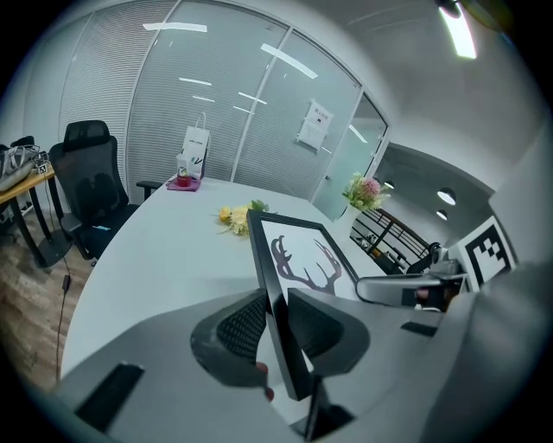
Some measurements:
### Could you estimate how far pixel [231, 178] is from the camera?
1.248 meters

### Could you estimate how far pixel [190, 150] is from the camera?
0.546 meters

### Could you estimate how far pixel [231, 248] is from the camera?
0.342 meters

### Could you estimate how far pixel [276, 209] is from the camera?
0.689 meters

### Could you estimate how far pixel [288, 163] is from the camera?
1.366 meters

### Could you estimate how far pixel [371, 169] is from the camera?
1.843 meters

